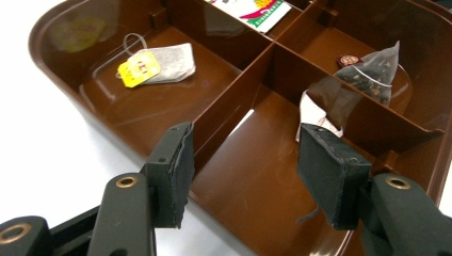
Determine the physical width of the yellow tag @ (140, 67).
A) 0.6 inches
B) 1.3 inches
B
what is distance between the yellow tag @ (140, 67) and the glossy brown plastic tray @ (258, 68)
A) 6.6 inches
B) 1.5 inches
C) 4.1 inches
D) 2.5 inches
C
